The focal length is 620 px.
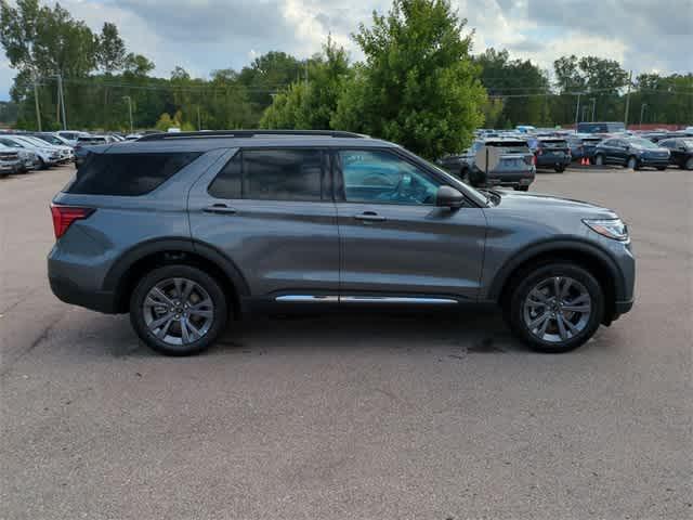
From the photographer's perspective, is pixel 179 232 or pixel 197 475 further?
pixel 179 232

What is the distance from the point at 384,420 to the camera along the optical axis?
3.92m

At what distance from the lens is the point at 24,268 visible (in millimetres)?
8398

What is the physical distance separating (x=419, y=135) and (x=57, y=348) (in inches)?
410

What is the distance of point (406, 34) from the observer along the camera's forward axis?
46.5ft

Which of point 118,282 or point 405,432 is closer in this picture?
point 405,432

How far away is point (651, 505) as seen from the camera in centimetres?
304

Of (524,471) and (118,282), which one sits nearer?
(524,471)

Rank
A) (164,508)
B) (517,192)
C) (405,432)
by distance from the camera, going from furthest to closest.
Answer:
(517,192) > (405,432) > (164,508)

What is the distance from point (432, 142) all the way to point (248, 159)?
394 inches

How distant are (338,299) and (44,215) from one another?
1120 centimetres

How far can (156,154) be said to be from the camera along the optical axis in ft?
16.6

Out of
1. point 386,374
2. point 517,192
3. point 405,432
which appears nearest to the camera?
point 405,432

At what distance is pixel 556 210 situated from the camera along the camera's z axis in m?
5.09

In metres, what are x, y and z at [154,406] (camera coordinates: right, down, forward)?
(-1.29, 0.99, 4.14)

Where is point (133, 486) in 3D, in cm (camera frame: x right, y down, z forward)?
(-110, 117, 319)

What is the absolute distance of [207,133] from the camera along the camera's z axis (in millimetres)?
5383

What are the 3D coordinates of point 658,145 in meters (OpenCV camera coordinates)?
(16.26, -5.95, 32.06)

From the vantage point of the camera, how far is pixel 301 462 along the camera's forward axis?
343 cm

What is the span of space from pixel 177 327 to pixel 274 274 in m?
0.93

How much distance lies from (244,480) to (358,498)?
62 cm

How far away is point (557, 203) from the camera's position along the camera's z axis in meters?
5.28

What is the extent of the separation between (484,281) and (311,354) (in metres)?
1.55
